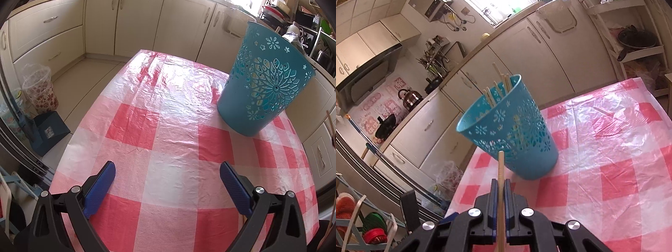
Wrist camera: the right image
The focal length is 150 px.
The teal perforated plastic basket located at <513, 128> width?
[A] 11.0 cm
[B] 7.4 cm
A
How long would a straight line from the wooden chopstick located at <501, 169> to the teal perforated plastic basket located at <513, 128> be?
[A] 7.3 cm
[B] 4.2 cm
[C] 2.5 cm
A
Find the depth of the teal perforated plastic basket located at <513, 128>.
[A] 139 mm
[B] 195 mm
B
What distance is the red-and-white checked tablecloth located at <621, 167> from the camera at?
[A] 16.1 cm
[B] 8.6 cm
A
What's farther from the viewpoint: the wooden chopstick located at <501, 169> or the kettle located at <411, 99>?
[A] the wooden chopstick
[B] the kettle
B
